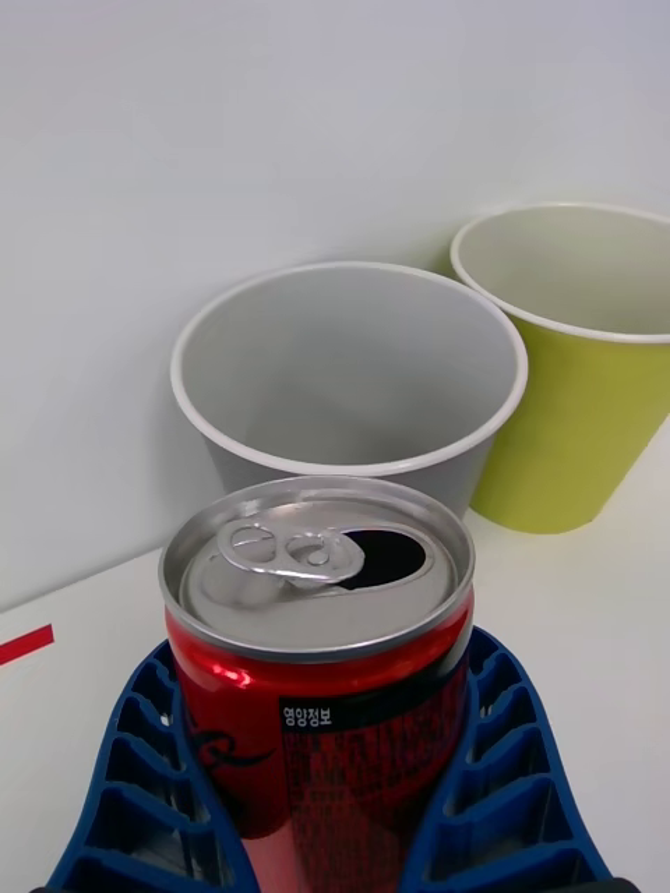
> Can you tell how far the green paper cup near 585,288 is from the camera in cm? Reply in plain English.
It's roughly 49 cm from the lens.
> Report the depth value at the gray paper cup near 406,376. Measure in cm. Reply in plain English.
43 cm or so.
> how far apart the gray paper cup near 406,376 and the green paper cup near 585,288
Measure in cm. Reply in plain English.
Straight line: 20 cm.
